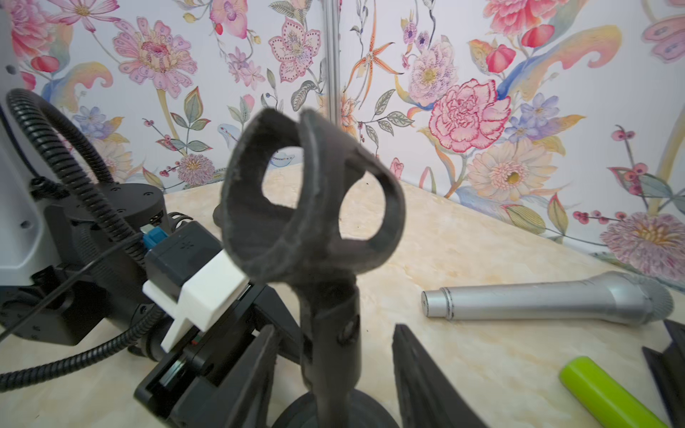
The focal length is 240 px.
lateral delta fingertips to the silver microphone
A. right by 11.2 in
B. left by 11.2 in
A
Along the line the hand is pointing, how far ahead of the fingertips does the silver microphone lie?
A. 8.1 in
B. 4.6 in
B
